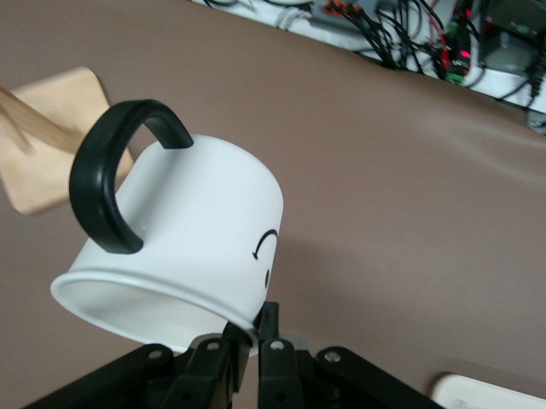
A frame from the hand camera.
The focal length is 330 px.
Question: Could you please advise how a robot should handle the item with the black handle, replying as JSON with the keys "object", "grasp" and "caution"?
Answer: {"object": "white mug with a black handle", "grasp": "hold it firmly by the rim or the handle", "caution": "avoid squeezing too hard or dropping it, and turn it upright before setting it down to be filled"}

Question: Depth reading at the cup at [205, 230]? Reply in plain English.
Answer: Somewhere near 5.1 inches.

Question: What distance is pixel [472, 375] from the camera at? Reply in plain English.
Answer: Close to 19.0 inches.

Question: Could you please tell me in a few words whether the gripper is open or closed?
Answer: Mostly closed, on the mug's rim.

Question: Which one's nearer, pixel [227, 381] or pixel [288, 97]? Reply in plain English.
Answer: That would be pixel [227, 381].

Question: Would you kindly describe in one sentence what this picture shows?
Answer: A black robotic gripper is at the rim of a tilted white mug with a black handle and a simple drawn face, above a brownish surface with a wooden object and some cables in the background.

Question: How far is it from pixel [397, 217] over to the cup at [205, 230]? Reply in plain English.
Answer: Just about 16.8 inches.

